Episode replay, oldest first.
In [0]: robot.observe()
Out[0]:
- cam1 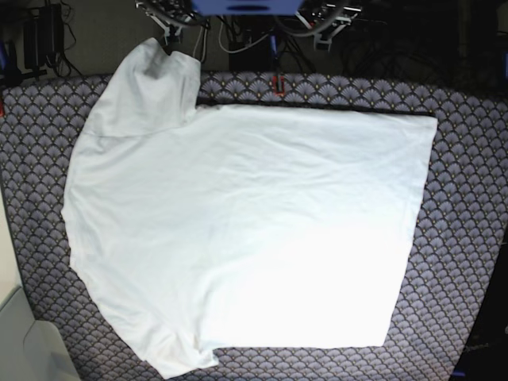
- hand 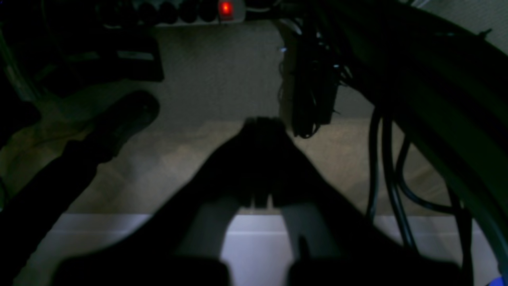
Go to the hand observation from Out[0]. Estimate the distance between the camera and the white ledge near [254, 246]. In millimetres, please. 1060
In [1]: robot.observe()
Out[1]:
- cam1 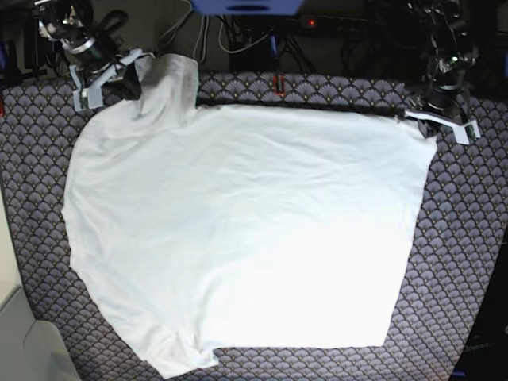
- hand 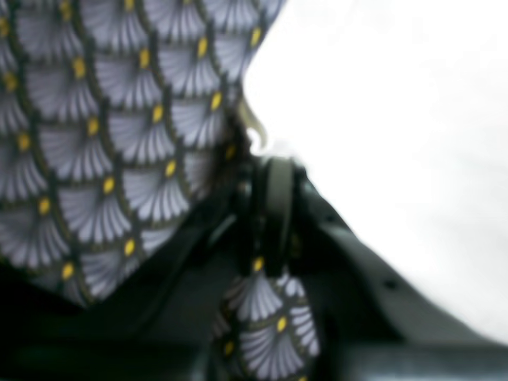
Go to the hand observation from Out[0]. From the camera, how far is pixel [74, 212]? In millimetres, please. 1145
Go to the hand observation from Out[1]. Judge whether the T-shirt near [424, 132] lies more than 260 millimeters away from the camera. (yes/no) no
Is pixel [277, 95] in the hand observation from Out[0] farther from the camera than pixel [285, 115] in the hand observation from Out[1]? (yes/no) yes
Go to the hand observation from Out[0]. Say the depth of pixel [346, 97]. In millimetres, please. 690
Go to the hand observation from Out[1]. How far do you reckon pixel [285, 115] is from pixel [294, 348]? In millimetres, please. 114
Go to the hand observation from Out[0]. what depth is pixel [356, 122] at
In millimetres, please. 753
